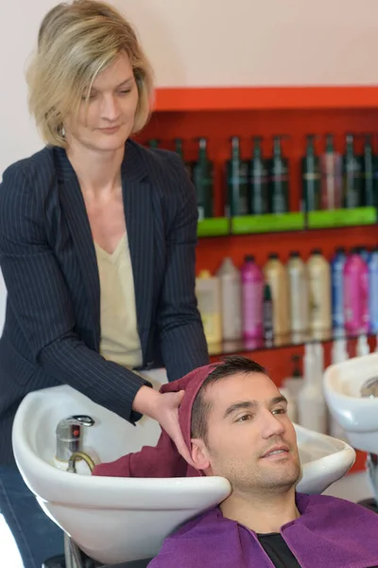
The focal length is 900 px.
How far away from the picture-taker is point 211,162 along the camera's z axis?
3127mm

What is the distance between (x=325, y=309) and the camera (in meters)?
3.33

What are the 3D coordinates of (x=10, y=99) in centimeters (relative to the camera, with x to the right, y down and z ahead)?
(-52, -54, 263)

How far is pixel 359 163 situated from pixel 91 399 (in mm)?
1828

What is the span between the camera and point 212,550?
150cm

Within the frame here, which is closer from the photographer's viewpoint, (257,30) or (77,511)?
(77,511)

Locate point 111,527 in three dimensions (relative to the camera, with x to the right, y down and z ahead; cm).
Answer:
(-13, 41, 150)

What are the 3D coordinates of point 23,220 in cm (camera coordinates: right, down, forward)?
(-34, -13, 183)

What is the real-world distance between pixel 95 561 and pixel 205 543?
320mm

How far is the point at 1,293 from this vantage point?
2.66m

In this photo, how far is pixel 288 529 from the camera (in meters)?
1.55

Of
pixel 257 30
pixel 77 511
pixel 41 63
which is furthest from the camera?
pixel 257 30

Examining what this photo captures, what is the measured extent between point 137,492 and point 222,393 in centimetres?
29

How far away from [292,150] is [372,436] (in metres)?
1.68

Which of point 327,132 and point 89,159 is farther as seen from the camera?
point 327,132

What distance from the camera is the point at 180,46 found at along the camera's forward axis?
9.73ft

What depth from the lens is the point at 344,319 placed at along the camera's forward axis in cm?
338

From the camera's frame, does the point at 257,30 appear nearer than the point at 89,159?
No

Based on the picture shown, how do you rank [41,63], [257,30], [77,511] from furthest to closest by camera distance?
[257,30], [41,63], [77,511]

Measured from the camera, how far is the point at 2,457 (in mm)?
1945

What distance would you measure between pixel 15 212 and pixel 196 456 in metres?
0.62

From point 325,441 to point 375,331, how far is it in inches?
68.1

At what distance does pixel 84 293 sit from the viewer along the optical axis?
6.24 ft
